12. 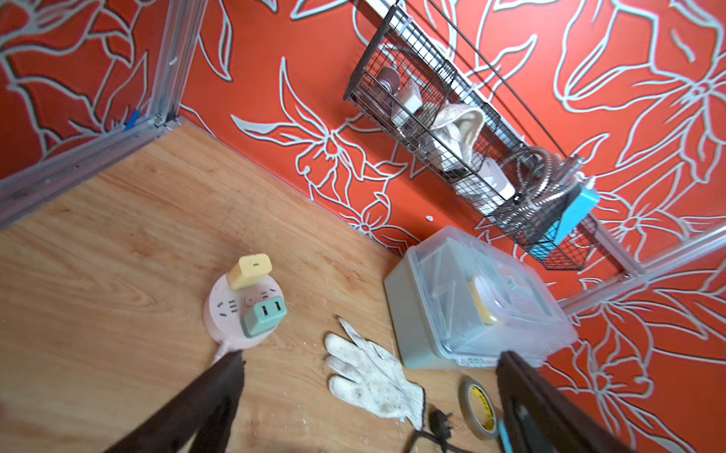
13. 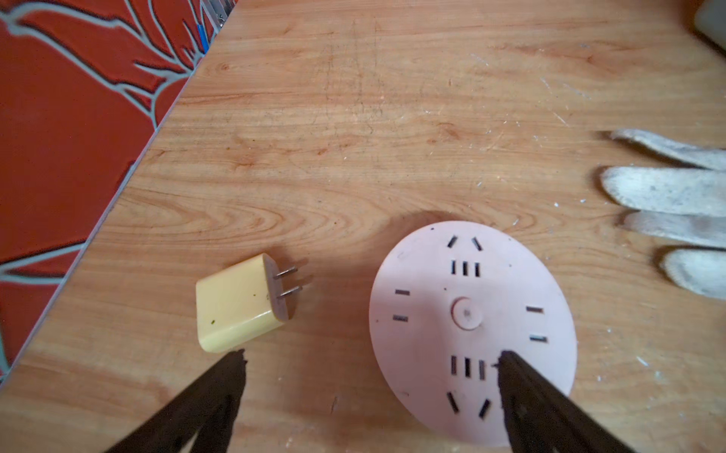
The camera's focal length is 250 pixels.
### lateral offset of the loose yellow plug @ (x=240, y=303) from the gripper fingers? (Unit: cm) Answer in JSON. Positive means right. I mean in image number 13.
{"right_cm": -7.3}

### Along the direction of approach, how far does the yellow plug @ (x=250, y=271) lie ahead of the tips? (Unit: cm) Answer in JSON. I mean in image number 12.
{"result_cm": 20.8}

